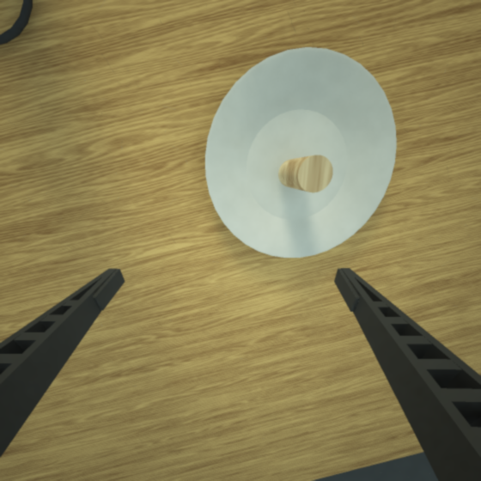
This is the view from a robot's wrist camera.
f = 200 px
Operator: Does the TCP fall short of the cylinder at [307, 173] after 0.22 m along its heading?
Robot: No.
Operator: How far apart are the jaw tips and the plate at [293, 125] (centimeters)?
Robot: 20
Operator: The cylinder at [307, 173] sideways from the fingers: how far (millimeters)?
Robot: 63 to the right
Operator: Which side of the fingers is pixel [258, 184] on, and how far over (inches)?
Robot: 1 to the right
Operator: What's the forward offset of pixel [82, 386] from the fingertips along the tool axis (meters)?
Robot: 0.07
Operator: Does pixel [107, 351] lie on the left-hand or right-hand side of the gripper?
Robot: left
